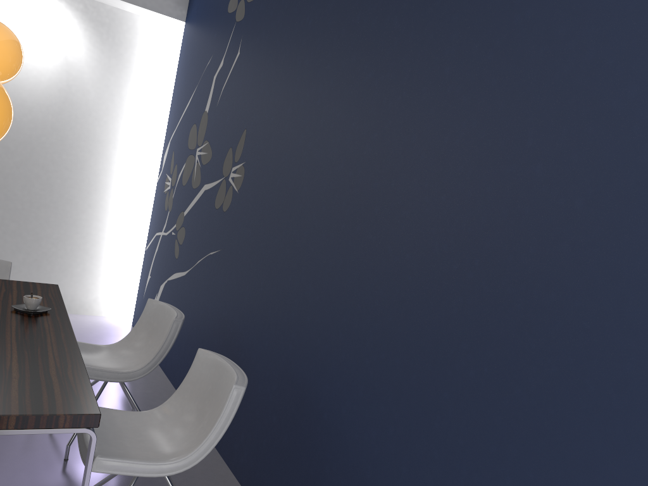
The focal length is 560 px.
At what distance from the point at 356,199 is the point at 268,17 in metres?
1.87

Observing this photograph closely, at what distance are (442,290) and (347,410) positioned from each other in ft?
2.37

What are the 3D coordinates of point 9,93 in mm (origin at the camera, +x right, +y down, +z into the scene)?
(-3014, -1433, 5372)

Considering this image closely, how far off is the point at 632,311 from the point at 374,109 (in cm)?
143

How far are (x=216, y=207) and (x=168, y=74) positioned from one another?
8.74ft

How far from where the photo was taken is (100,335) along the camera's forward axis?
5369 millimetres

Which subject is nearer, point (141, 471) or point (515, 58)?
point (515, 58)

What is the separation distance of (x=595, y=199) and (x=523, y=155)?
0.29 m

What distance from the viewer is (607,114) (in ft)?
4.82

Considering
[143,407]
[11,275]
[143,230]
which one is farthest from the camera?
[143,230]

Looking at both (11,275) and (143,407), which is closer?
(143,407)

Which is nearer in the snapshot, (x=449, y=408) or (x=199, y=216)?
(x=449, y=408)

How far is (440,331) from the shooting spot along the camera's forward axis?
6.22 ft

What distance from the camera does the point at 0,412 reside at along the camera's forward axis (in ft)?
5.50

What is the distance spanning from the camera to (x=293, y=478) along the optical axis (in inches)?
102

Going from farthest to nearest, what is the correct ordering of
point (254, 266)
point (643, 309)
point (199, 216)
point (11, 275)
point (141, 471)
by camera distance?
point (11, 275), point (199, 216), point (254, 266), point (141, 471), point (643, 309)

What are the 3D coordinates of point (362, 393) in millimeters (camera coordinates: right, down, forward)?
(154, 598, 2225)

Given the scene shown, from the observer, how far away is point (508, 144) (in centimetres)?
175

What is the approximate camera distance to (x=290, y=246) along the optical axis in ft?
9.70

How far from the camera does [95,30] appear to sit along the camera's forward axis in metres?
5.65

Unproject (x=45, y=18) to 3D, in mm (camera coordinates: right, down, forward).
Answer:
(-2696, -2175, 5427)

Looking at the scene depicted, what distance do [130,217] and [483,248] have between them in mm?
5021

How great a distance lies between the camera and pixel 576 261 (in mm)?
1486
